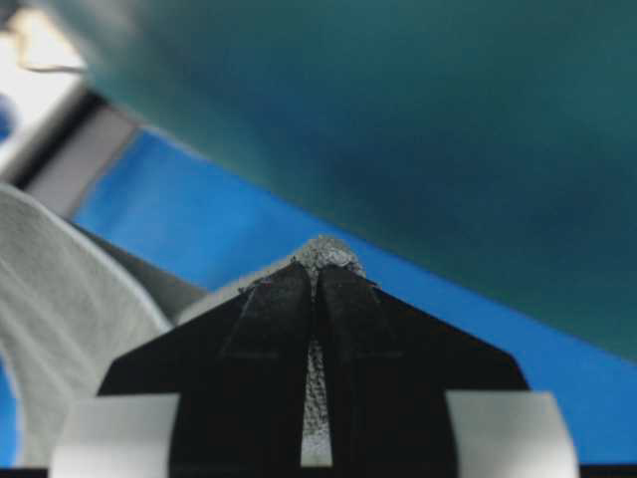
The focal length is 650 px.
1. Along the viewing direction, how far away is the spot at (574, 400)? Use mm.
410 millimeters
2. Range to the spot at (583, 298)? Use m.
0.396 meters
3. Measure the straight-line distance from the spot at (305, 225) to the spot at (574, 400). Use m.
0.272 meters
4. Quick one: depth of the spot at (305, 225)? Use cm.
58.4 centimeters
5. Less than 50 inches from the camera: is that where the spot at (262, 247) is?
yes
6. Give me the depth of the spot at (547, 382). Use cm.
42.2 centimeters
